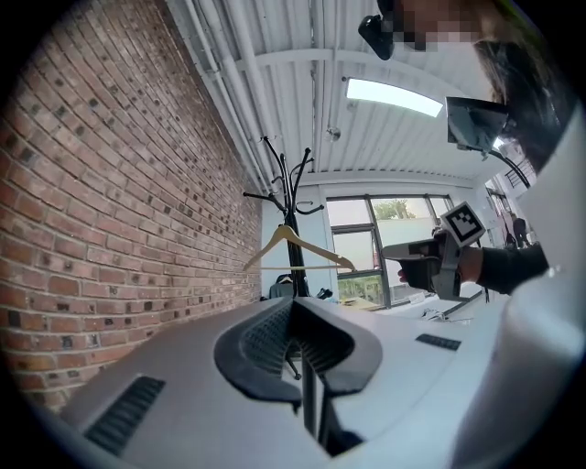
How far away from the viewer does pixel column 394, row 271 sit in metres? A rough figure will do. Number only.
2.2
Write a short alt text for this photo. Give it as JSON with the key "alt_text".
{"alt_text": "Fisheye view from a gripper in a bright room, with a wooden hanger near a black coat stand and a person at the right"}
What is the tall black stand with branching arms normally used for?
Hanging coats and hats
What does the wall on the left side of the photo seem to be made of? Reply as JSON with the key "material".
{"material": "brick"}
